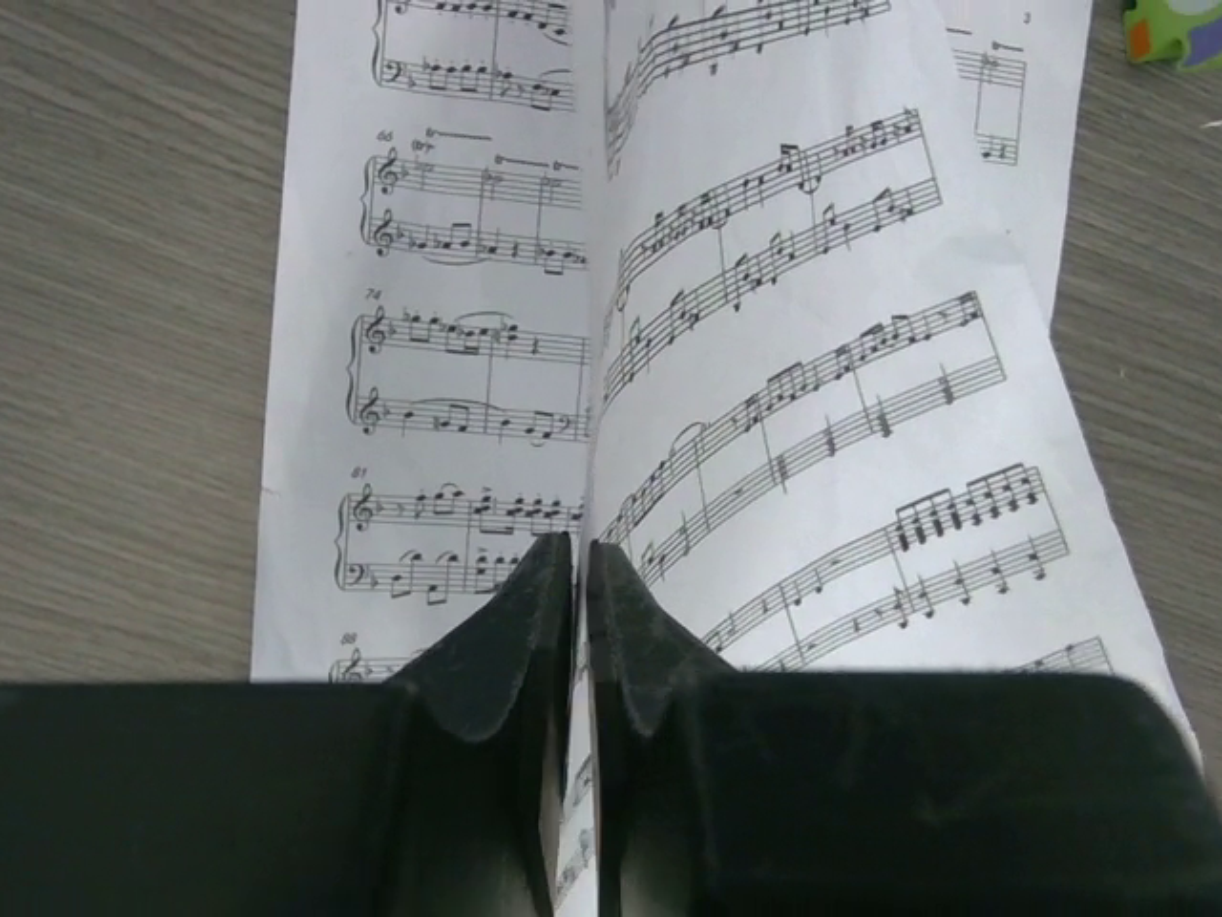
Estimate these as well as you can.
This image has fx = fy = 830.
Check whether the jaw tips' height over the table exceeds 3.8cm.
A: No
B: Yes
B
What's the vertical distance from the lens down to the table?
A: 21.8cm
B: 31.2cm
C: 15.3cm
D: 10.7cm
A
